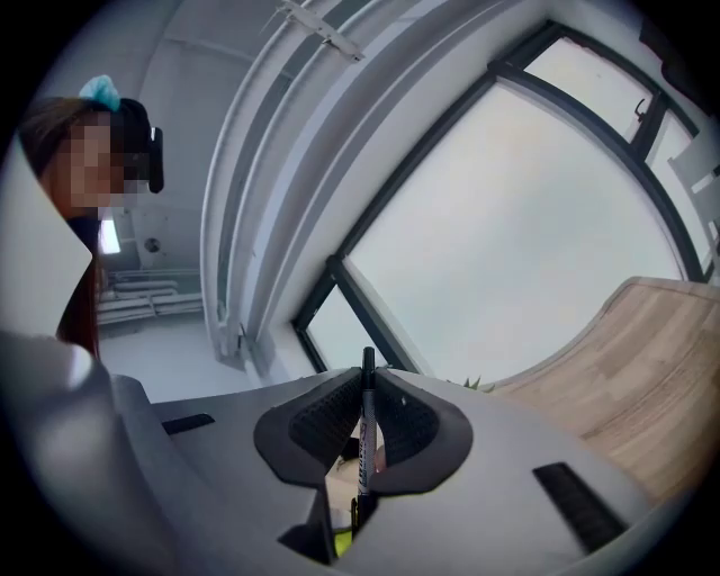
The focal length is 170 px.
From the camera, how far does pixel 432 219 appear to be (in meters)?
0.85

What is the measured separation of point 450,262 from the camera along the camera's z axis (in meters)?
0.83

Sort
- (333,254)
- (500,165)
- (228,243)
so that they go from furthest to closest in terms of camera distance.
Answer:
(228,243)
(333,254)
(500,165)

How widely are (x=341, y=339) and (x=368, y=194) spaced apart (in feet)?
3.60

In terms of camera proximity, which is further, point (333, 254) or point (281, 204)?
point (333, 254)

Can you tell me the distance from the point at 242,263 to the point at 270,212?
0.42m

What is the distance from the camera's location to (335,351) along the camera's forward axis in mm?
1434

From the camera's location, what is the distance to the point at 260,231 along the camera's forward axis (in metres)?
0.91

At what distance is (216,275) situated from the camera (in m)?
0.93

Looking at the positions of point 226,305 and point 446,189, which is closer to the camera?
point 446,189

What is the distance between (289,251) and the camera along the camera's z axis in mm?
1115

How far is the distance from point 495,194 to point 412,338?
914mm

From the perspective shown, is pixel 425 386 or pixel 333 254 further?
pixel 333 254

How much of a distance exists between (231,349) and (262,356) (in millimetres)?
436

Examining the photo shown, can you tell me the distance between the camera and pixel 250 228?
858 millimetres

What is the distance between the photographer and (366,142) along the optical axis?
64.8 cm

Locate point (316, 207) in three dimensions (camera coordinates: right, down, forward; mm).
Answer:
(-296, -455, 894)

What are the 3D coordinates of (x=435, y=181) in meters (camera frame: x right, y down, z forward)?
(0.369, -0.578, 0.806)

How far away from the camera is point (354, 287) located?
114.6 centimetres

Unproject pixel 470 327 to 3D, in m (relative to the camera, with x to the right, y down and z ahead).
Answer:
(0.533, 0.213, 0.794)

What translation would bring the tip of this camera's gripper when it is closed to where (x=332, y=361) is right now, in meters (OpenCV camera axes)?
(-0.331, 0.646, 1.386)

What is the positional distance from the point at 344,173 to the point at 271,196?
41.5cm

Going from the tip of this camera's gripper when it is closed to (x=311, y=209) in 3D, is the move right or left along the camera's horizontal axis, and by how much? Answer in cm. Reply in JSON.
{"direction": "left", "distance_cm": 33.6}

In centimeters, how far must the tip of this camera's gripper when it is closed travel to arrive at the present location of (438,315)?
89.0

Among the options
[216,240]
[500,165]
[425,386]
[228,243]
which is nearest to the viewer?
[425,386]

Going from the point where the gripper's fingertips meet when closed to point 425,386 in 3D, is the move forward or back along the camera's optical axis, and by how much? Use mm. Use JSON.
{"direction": "back", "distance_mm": 25}

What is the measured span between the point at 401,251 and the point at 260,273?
1.11 m
